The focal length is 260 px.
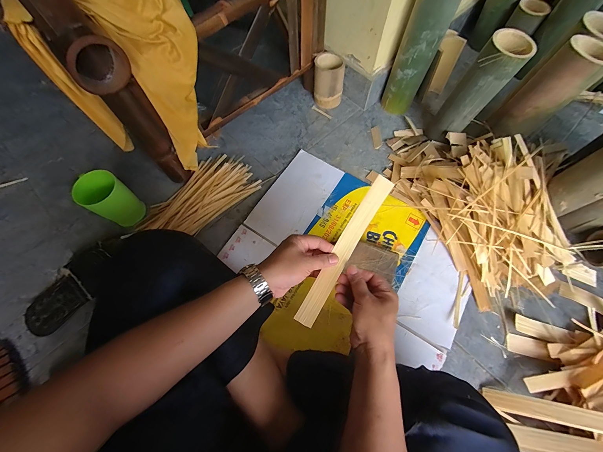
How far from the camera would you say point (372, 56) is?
2.228ft

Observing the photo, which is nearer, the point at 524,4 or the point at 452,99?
the point at 452,99

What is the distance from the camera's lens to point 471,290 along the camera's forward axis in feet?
1.911

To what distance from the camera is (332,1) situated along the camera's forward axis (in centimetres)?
67.5

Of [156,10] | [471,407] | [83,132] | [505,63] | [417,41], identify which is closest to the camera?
[471,407]

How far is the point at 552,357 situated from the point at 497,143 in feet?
1.565

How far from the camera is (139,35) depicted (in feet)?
1.438

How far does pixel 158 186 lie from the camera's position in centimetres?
75.1

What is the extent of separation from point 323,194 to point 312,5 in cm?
45.1

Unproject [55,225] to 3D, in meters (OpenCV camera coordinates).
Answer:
(-0.632, -0.003, 0.660)

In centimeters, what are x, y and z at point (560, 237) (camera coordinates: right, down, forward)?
(56.2, 2.4, 55.7)

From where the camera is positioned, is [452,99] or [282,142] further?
[282,142]

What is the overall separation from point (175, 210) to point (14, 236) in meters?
0.415

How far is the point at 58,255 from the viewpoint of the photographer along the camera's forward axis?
625 mm

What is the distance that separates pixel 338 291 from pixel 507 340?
419mm

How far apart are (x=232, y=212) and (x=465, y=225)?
0.556 meters

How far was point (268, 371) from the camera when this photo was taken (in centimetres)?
43.8

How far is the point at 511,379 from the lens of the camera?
1.696ft

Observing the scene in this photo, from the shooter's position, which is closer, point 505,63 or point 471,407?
point 471,407

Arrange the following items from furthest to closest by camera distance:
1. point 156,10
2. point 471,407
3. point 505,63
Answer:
point 505,63 → point 156,10 → point 471,407

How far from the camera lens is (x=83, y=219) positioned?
2.187 feet

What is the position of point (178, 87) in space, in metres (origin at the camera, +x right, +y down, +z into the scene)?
(-0.234, -0.263, 0.487)

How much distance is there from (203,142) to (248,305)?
434 millimetres
